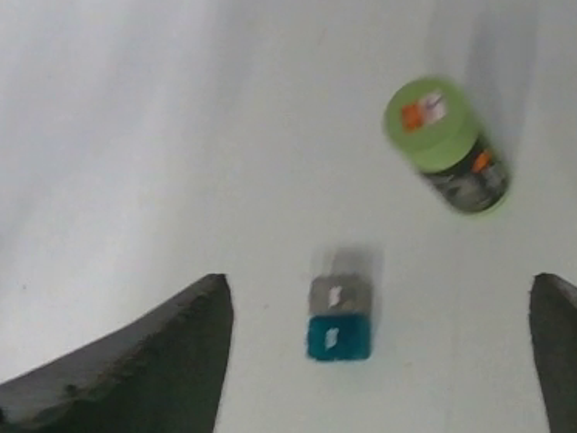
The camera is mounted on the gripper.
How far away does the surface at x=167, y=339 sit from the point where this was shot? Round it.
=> Estimated at 11cm.
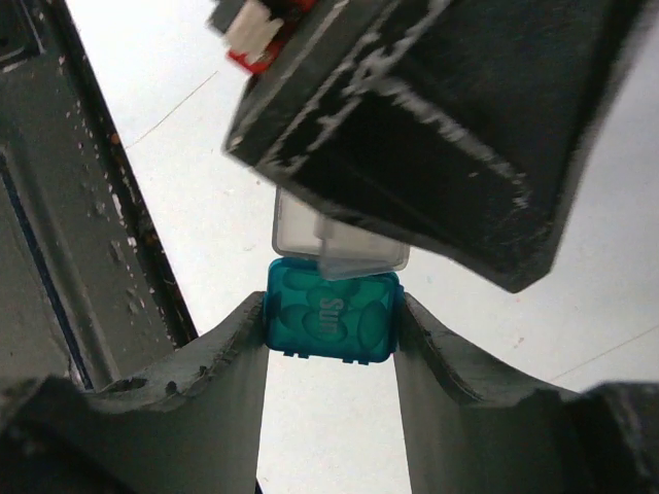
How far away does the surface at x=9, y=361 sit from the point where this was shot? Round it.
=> Estimated at 27cm.
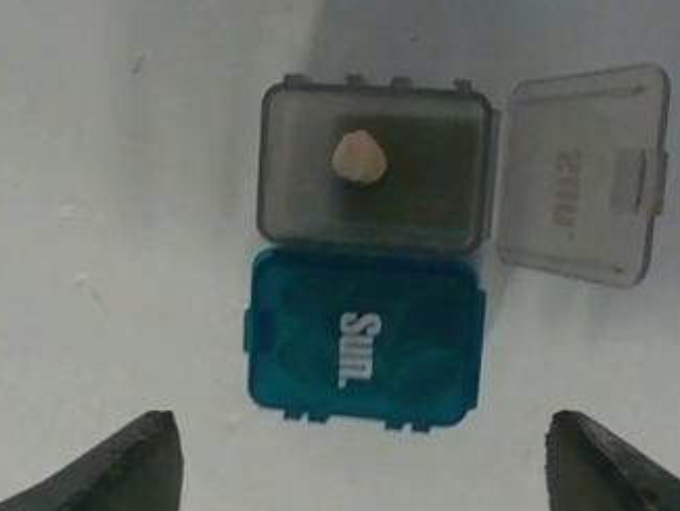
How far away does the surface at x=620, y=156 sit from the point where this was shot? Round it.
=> Estimated at 11cm.
